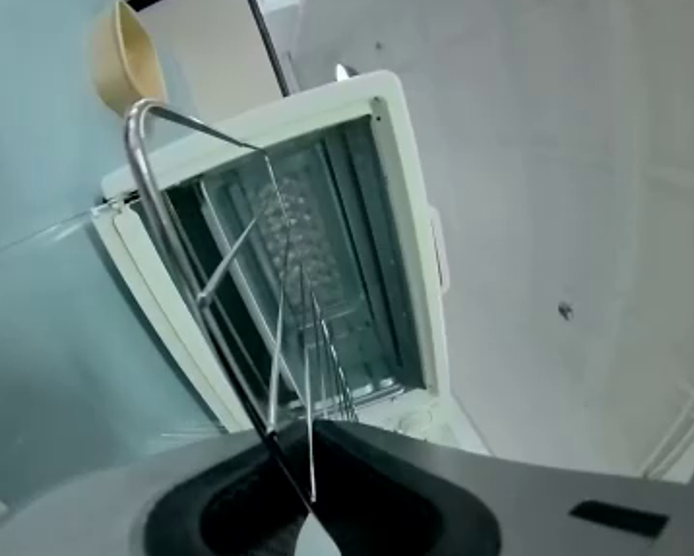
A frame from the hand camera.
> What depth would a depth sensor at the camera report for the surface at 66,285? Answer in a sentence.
The depth is 14.0 centimeters.
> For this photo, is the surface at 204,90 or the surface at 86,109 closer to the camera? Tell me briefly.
The surface at 86,109, I think.
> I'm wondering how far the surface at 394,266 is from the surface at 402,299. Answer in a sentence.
The distance is about 3.8 centimeters.
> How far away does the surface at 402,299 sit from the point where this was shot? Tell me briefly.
Somewhere near 32.1 centimeters.
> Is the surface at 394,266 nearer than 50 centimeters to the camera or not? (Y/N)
Y
